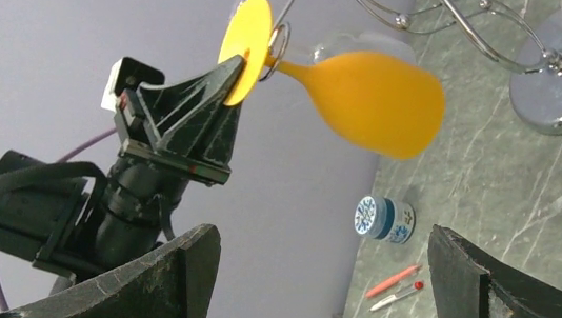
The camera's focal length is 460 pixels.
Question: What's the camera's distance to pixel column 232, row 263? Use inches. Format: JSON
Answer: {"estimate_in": 29.9}

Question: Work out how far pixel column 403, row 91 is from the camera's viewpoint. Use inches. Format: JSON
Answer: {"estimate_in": 13.5}

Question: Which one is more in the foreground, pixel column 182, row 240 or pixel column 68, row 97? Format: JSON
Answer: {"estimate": "pixel column 182, row 240"}

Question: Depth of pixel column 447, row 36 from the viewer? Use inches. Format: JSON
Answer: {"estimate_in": 27.8}

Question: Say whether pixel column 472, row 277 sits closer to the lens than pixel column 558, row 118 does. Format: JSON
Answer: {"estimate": true}

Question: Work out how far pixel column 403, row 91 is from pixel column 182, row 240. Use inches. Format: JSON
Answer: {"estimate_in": 10.1}

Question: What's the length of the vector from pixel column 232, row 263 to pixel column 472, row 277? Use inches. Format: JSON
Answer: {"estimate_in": 27.2}

